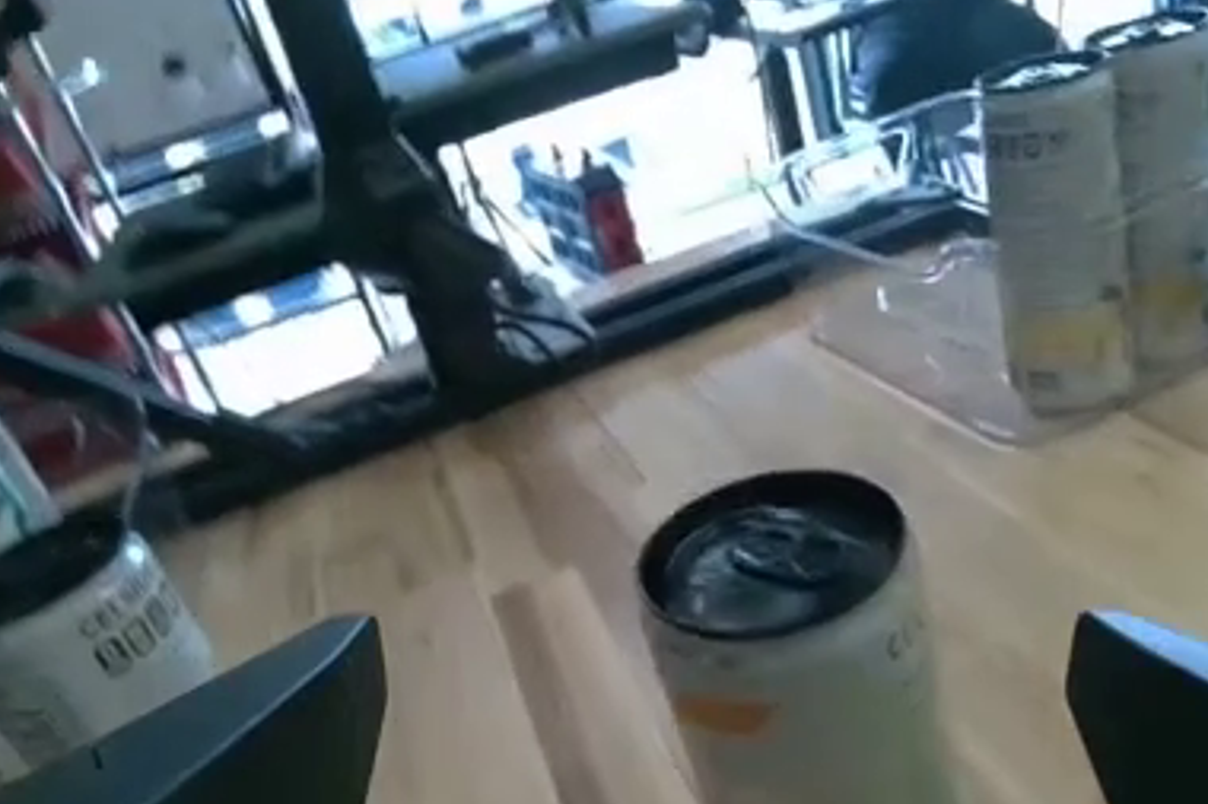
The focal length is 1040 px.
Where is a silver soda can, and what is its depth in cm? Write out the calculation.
Position in the image: (1050, 106)
Endpoints: (1043, 57), (1072, 412)
Size in pixels = √((1072 - 1043)² + (412 - 57)²) = 356 px
Real size ≈ 16.2 cm
Depth = focal length × real size / size in pixels = 1040 × 16.2 / 356 = 47.3 cm
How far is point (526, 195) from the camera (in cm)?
368.0
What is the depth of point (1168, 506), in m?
0.43
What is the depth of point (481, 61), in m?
1.18
